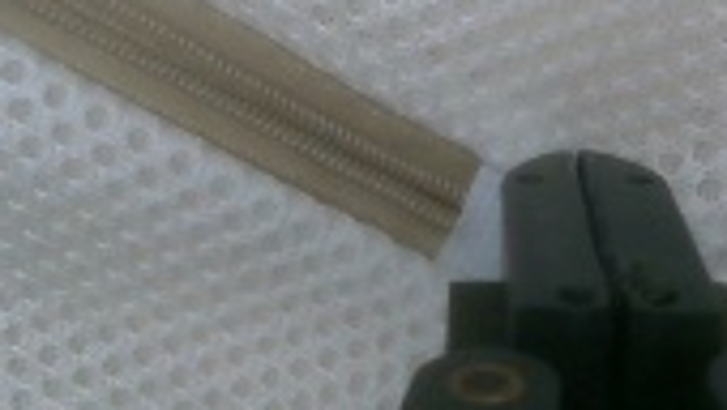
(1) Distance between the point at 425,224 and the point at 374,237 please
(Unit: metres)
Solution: 0.005 metres.
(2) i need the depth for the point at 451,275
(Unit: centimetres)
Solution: 9.5 centimetres.
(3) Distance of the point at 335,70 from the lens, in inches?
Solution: 3.8 inches.
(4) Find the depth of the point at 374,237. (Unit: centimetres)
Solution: 9.7 centimetres.
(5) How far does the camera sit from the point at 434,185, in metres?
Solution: 0.095 metres.
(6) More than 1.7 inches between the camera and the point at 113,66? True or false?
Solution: True.
